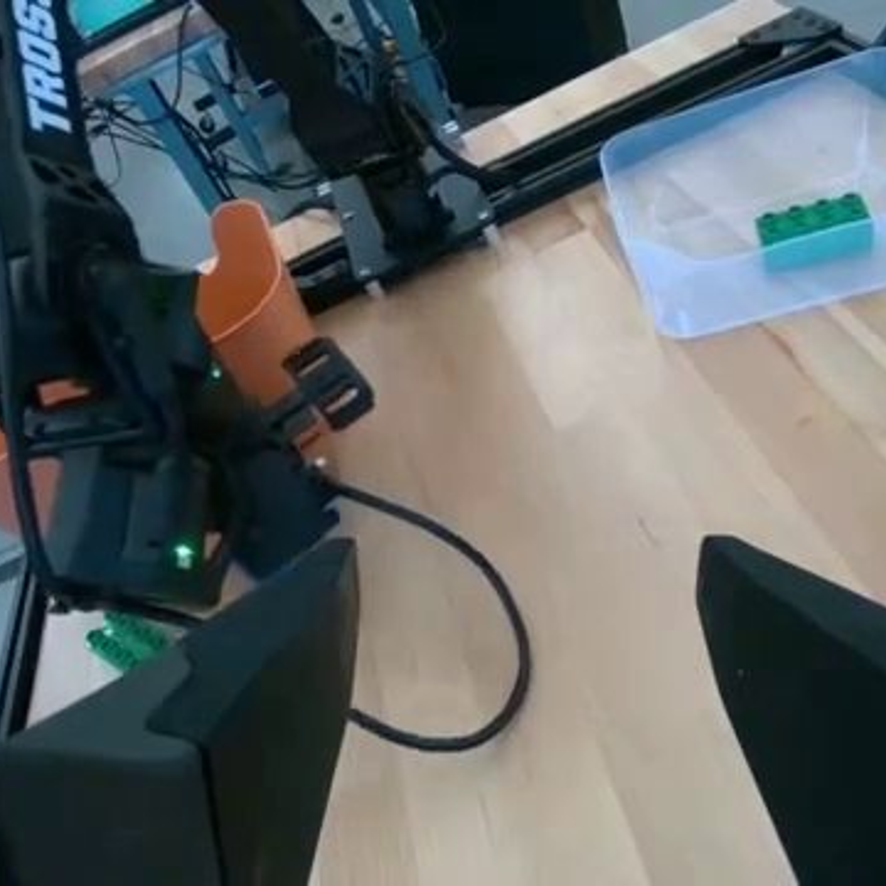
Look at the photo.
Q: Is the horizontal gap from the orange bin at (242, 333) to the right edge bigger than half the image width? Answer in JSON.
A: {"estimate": "yes"}
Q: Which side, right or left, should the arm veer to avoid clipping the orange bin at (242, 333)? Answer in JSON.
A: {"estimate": "right"}
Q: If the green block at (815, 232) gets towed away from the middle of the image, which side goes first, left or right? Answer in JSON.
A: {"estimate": "right"}
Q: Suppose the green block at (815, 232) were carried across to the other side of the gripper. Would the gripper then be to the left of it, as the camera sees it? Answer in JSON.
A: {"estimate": "no"}
